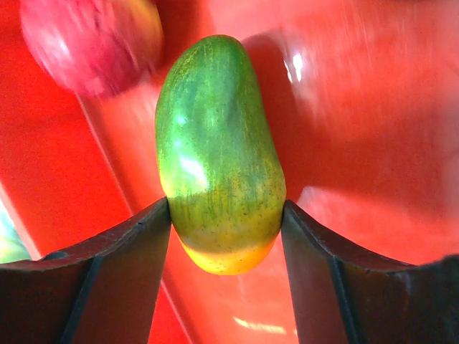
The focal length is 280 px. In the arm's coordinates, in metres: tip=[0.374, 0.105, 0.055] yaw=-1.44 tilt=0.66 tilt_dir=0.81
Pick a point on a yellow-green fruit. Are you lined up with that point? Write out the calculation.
Yellow-green fruit: pixel (222, 175)
Where the gripper would land if lowered straight down: (225, 205)
Offset right in the picture ≈ 0.010 m
Offset up in the picture ≈ 0.027 m
Picture right, in the arm's axes = (cos(yaw), sin(yaw)) = (cos(-1.44), sin(-1.44)) = (0.130, -0.991)
Picture up, in the arm's axes = (-sin(yaw), cos(yaw)) = (0.991, 0.130)
Move = offset right × picture right + offset up × picture up = 0.010 × (0.130, -0.991) + 0.027 × (0.991, 0.130) = (0.028, -0.006) m
New position = tip + move = (0.374, 0.105) + (0.028, -0.006) = (0.402, 0.099) m
Length of the move = √(0.028² + (-0.006)²) = 0.029 m
Lined up (within 0.02 m)? 0.029 ≥ 0.02, so no
